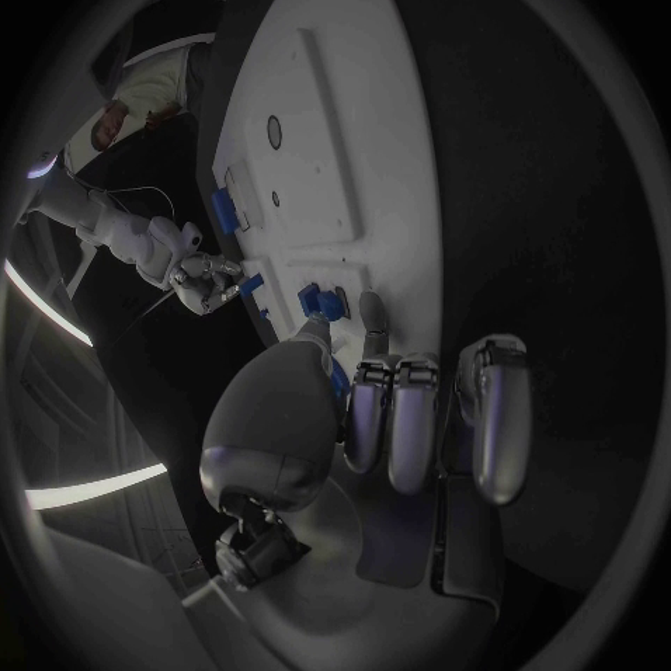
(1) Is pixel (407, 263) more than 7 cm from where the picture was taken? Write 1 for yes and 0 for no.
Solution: 1
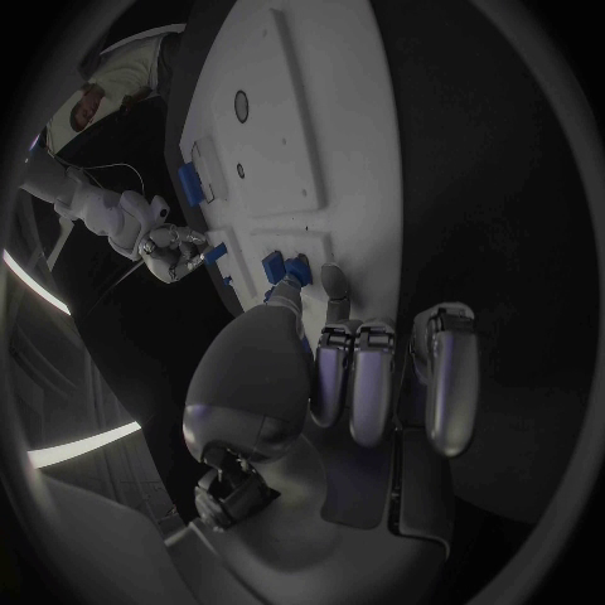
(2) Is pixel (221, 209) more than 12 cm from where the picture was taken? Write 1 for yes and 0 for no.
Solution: 1
